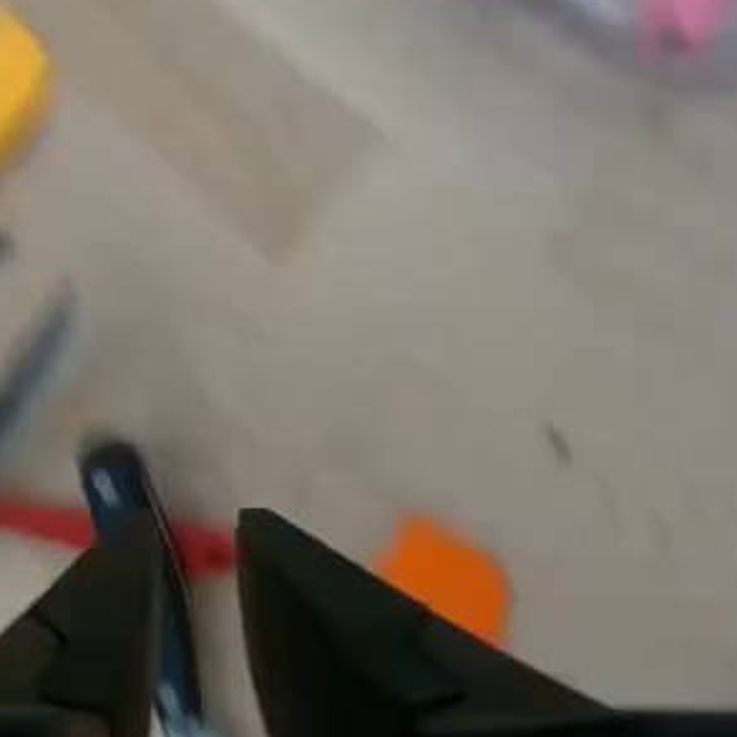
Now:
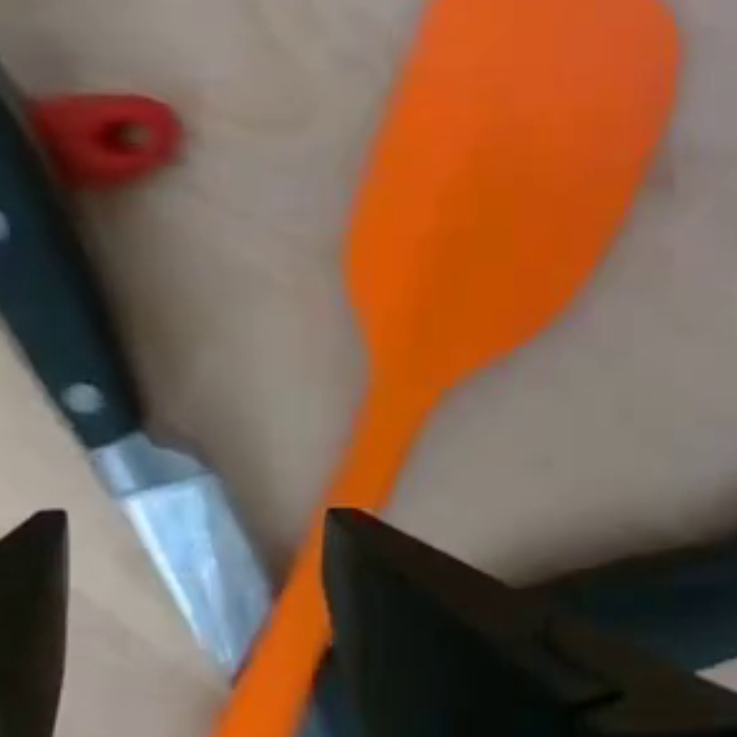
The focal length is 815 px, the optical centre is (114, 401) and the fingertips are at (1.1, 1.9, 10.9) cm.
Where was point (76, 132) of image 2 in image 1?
[194, 549]
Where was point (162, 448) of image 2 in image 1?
[204, 731]
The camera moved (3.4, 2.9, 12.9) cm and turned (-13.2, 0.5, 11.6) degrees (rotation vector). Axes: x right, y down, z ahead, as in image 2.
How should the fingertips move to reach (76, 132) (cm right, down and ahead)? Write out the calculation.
In image 1: (194, 549)
Lens distortion: small
With the camera's turn undone = (194, 549) rotated by (13.2, -0.5, -11.6) degrees = (195, 343)
Shift in y = 343 − 132 = 211 px
Pixels from centre = 343 − 401 = -58 px
Depth = (focal length × move down − pixels from centre × move ahead) / shift = (815 × 2.9 − (-58) × 12.9) / 211 = (2363.5 − (-748.2)) / 211 = 3111.7 / 211 = 14.7 cm
Right of the camera = (x − centre x) × depth / focal length = (76 − 114) × 14.7 / 815 = -0.7 cm
Down from the camera = (y − centre y) × depth / focal length = (132 − 401) × 14.7 / 815 = -4.9 cm
Offset = (right, down, depth) − fingertips = (-0.7, -4.9, 14.7) − (1.1, 1.9, 10.9) = (-1.8, -6.8, 3.8) cm
Between the fingers? no
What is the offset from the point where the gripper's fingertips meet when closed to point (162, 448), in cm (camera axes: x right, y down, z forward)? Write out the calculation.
In image 1: (204, 731)
Lens distortion: small
With the camera's turn undone = (204, 731) rotated by (13.2, -0.5, -11.6) degrees = (234, 507)
Shift in x = 234 − 162 = 72 px
Pixels from centre = 234 − 114 = 120 px
Depth = (focal length × move right − pixels from centre × move ahead) / shift = (815 × 3.4 − 120 × 12.9) / 72 = (2771 − 1548) / 72 = 1223 / 72 = 17.0 cm
Right of the camera = (x − centre x) × depth / focal length = (162 − 114) × 17.0 / 815 = 1.0 cm
Down from the camera = (y − centre y) × depth / focal length = (448 − 401) × 17.0 / 815 = 1.0 cm
Offset = (right, down, depth) − fingertips = (1.0, 1.0, 17.0) − (1.1, 1.9, 10.9) = (-0.1, -0.9, 6.1) cm
Between the fingers? no
